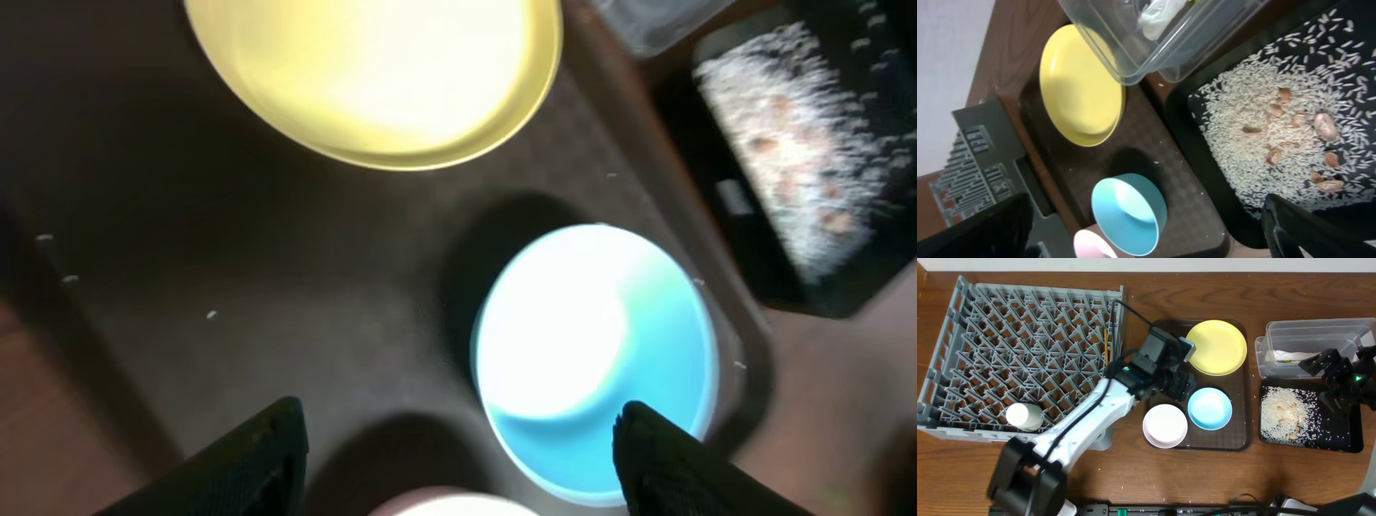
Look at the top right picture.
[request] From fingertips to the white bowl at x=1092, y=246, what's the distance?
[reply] 41.1 centimeters
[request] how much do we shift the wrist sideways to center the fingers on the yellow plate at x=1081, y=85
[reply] Left 10.3 centimeters
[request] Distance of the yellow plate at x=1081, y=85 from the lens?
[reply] 37.5 centimeters
